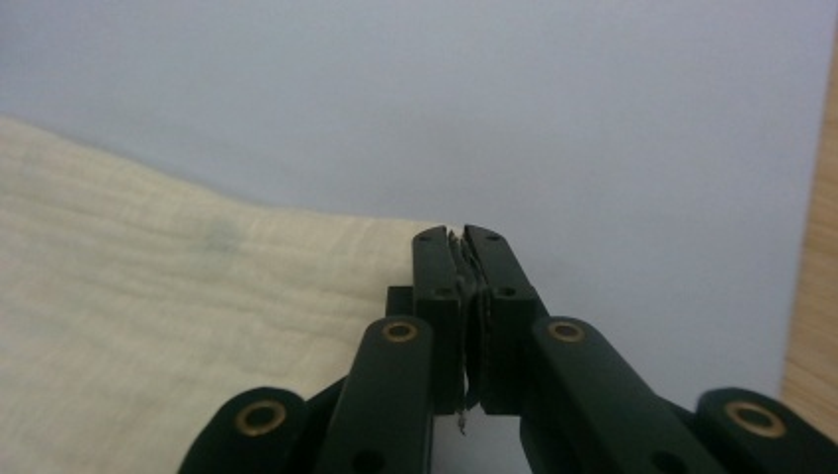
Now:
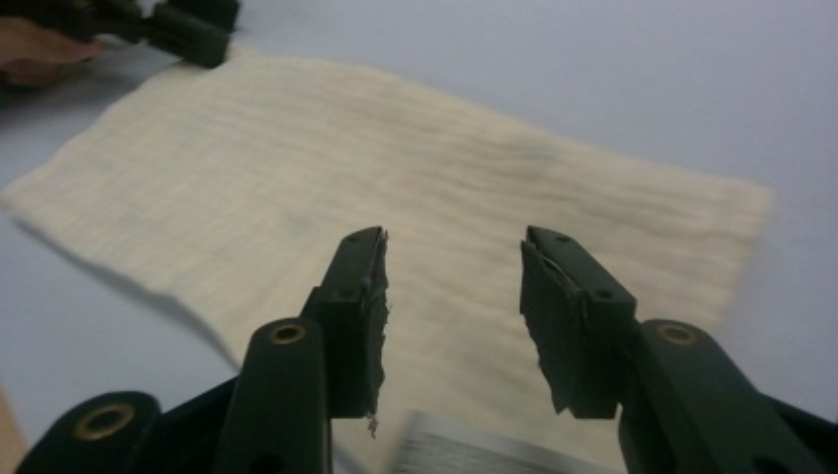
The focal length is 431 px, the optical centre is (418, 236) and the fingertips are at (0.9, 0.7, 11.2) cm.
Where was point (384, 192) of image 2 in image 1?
[14, 306]
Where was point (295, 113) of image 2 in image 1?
out of view
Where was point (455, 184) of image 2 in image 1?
[112, 291]
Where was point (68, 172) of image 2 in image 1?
out of view
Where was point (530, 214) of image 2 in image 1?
[208, 326]
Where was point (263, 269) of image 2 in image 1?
out of view
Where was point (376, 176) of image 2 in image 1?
[7, 281]
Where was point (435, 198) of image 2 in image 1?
[86, 313]
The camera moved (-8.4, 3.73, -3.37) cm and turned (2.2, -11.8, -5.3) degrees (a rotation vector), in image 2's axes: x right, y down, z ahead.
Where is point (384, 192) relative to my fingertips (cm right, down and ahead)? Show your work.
In image 1: (14, 306)
Lens distortion: small
With the camera's turn undone = (14, 306) rotated by (-2.2, 11.8, 5.3) degrees = (149, 283)
Parallax in x = 149 - 384 = -235 px
Pixels from centre = 149 - 418 = -269 px
Depth = (focal length × move right - pixels from centre × move ahead) / parallax = (431 × (-8.4) - (-269) × (-3.37)) / (-235) = (-3620.4 - 906.53) / (-235) = -4526.93 / (-235) = 19.3 cm
Right of the camera = (x - centre x) × depth / focal length = (384 - 418) × 19.3 / 431 = -1.5 cm
Down from the camera = (y - centre y) × depth / focal length = (192 - 236) × 19.3 / 431 = -2.0 cm
From the fingertips = (right, down, depth) - fingertips = (-1.5, -2.0, 19.3) - (0.9, 0.7, 11.2) = (-2.4, -2.7, 8.1) cm
Is that point where the fingertips would close? no
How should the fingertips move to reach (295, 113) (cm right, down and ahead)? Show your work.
In image 1: out of view, so can't triangulate
Depth by eye ≈ 22.7 cm
Right of the camera = (x - centre x) × depth / focal length = (295 - 418) × 22.7 / 431 = -6.5 cm
Down from the camera = (y - centre y) × depth / focal length = (113 - 236) × 22.7 / 431 = -6.5 cm
From the fingertips = (right, down, depth) - fingertips = (-6.5, -6.5, 22.7) - (0.9, 0.7, 11.2) = (-7.4, -7.2, 11.5) cm
Is that point where the fingertips would close? no
